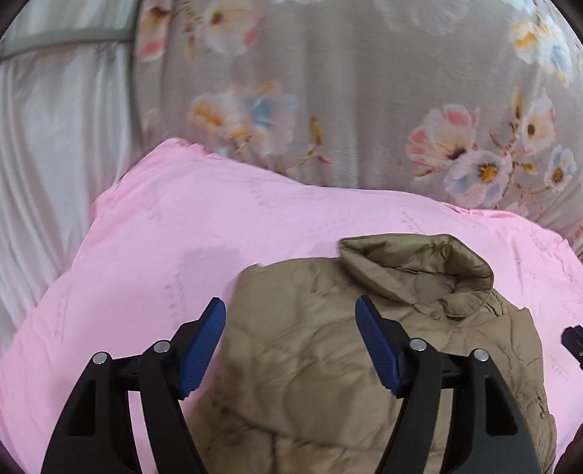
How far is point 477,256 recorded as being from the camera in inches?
10.95

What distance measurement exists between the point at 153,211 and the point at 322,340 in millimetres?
362

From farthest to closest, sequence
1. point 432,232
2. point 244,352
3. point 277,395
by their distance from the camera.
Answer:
point 432,232, point 244,352, point 277,395

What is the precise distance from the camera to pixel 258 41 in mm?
354

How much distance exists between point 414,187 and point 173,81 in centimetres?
67.2

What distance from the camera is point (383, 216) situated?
0.46m

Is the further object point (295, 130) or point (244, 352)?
point (295, 130)

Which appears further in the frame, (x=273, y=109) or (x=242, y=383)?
(x=273, y=109)

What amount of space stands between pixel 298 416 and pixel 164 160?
56.0 centimetres

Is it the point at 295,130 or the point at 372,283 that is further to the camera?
the point at 295,130

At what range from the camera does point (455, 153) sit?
0.43 meters

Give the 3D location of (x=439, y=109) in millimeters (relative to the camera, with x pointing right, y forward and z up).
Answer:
(319, 371, 272)

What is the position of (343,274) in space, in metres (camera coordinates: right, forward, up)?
(0.074, 0.327, -0.053)

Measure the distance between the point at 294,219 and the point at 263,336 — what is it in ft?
0.84

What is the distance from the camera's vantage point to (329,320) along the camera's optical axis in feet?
0.85

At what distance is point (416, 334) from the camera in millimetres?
236

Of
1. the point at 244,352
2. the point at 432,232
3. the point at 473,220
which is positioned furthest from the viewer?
the point at 473,220

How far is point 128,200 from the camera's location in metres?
0.39

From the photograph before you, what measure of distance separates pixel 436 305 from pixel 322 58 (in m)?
0.48

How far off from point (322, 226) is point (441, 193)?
0.36 metres

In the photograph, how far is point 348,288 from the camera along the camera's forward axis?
30.7 centimetres

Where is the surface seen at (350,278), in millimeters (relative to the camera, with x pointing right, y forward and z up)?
(84, 321, -59)

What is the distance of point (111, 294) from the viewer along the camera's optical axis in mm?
274
